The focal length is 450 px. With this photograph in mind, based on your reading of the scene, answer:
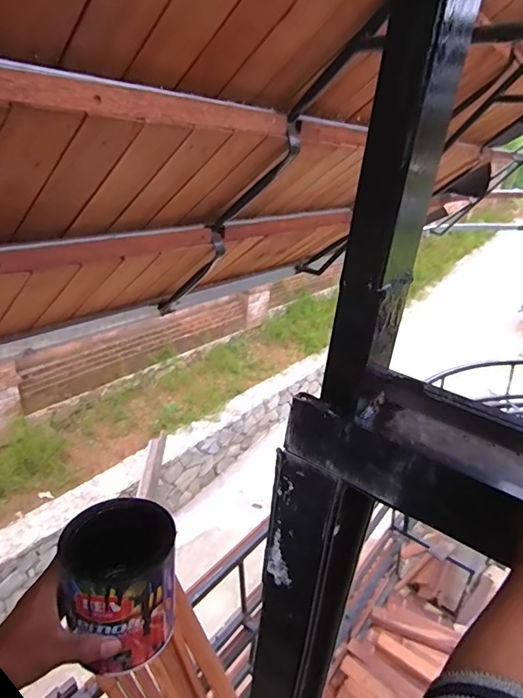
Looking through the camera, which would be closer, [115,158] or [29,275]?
[115,158]

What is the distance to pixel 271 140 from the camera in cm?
73.3

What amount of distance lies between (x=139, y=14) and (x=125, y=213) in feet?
1.04

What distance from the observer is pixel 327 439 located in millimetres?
307

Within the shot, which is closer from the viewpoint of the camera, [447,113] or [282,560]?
[447,113]

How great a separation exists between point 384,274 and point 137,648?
0.42m

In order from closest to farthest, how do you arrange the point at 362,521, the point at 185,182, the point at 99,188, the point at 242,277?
the point at 362,521, the point at 99,188, the point at 185,182, the point at 242,277

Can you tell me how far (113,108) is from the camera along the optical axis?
1.617ft

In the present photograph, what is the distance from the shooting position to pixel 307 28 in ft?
1.97

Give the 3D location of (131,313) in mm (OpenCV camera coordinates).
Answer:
(-305, -84, 1040)

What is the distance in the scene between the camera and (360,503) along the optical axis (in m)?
0.35

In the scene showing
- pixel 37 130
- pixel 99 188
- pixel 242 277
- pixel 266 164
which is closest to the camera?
pixel 37 130

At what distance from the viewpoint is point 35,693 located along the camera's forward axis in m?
1.08

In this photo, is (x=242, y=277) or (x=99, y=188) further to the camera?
(x=242, y=277)

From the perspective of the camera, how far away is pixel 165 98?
557 millimetres

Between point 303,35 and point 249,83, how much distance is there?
96 millimetres

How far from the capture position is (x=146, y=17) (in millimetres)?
461

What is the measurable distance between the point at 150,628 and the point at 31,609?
113mm

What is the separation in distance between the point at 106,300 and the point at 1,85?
0.55 metres

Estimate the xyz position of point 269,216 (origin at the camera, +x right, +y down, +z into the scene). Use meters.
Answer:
(0.018, -0.324, 1.090)

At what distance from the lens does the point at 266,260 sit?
1326 mm

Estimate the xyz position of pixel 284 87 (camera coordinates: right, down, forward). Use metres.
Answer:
(0.037, -0.413, 0.701)

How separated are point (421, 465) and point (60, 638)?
14.34 inches
